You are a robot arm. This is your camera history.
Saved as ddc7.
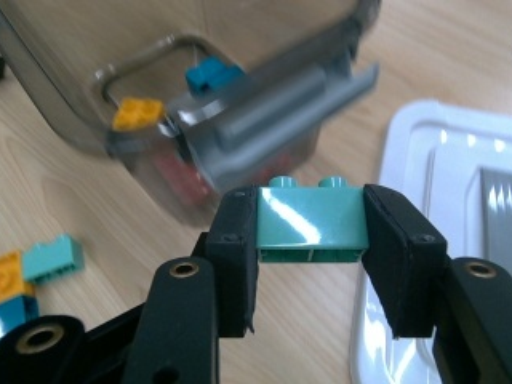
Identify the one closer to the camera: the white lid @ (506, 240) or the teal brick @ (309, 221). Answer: the teal brick
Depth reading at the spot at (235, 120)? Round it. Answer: 14 centimeters
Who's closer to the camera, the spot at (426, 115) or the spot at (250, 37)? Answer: the spot at (426, 115)
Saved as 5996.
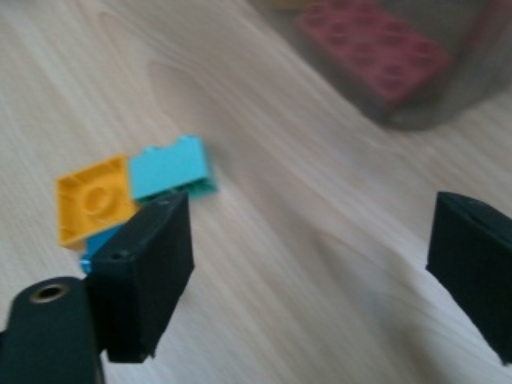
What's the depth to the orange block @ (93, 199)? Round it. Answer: 15 centimeters
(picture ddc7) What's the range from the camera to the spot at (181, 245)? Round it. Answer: 24 centimeters
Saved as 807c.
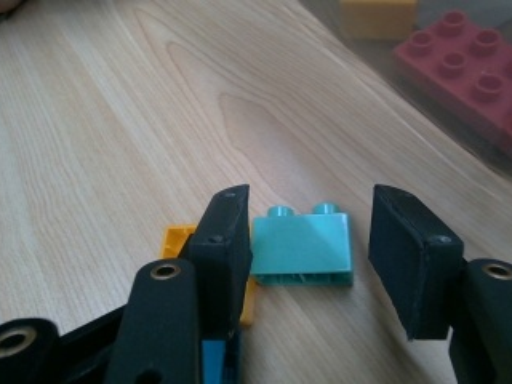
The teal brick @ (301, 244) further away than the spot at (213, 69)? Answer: no
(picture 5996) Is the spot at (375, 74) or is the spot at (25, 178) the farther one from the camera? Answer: the spot at (25, 178)
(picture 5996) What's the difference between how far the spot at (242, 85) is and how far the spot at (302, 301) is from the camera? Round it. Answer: 5 centimeters
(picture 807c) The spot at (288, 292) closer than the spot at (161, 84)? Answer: yes
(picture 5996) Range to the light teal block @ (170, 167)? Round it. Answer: 14 centimeters
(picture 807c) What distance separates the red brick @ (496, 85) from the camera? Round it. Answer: 11 centimeters
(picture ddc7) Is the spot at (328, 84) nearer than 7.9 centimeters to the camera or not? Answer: no
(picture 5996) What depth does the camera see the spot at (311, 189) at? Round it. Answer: 14 centimeters
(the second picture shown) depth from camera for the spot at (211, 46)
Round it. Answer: 18 centimeters
